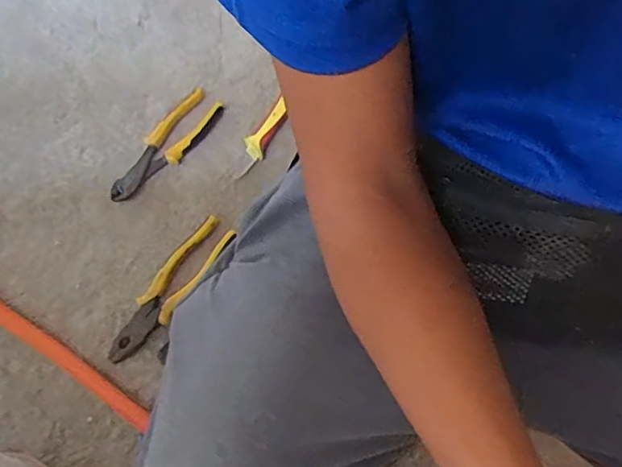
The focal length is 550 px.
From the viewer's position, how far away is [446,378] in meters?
0.273

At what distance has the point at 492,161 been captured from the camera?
1.056ft

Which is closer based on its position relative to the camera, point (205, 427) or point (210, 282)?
point (205, 427)

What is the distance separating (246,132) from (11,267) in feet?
1.159

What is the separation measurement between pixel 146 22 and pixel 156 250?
378mm

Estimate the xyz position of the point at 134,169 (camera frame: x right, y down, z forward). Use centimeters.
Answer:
(-23.8, -8.6, 74.7)

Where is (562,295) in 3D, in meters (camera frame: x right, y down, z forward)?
(0.178, 0.044, 0.392)

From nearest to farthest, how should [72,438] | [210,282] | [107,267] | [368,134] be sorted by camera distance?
[368,134] → [210,282] → [72,438] → [107,267]

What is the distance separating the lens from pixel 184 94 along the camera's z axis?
801mm

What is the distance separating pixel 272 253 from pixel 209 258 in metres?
0.303

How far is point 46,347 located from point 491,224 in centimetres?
55.4

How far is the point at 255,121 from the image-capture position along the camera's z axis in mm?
797

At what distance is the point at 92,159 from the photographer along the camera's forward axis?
0.767 m

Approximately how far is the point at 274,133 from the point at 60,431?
0.462 meters

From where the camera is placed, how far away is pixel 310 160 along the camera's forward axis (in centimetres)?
30.8

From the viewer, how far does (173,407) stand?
1.376 feet

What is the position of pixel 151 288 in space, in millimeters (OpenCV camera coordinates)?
(-198, 69, 691)

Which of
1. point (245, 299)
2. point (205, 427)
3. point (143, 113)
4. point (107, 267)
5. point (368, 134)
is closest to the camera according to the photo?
point (368, 134)

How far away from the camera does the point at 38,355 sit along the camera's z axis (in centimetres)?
65.9

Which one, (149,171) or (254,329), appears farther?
(149,171)

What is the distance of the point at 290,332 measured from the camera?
1.255 ft

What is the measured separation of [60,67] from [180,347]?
553 mm

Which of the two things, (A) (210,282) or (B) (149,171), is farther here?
(B) (149,171)
